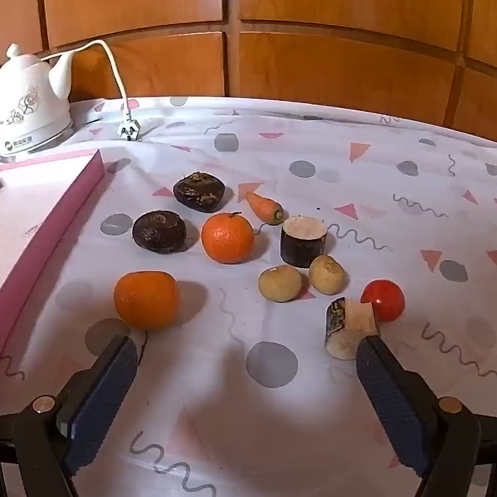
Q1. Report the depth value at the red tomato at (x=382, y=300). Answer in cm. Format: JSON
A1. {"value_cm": 19.4}

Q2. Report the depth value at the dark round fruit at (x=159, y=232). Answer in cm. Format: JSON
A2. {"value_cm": 23.9}

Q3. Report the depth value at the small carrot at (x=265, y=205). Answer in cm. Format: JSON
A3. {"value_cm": 28.2}

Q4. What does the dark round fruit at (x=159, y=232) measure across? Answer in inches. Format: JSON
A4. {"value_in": 1.7}

